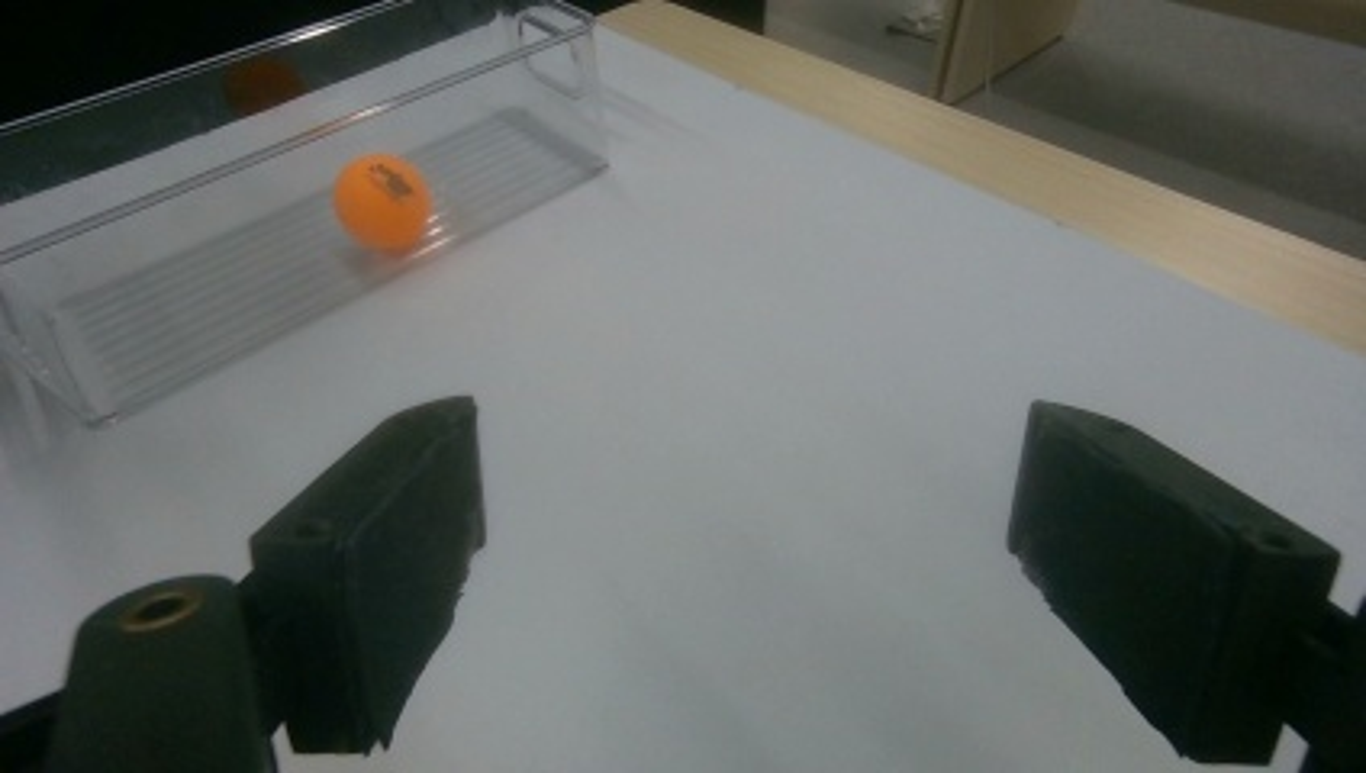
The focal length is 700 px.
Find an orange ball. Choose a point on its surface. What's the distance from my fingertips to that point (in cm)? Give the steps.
Where the fingertips would meet: pixel (737, 427), depth ≈ 11.2 cm
Orange ball: pixel (381, 194), depth ≈ 29.4 cm
Forward = object depth − fingertip depth = 29.4 − 11.2 = 18.2 cm
Right of the fingertips ≈ -13.5 cm
Down from the fingertips ≈ -8.7 cm
Distance = √(forward² + right² + down²) = √(18.2² + (-13.5)² + (-8.7)²) = 24.3 cm
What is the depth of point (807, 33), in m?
2.013
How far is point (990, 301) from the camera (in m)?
0.285
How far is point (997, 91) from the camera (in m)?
1.738
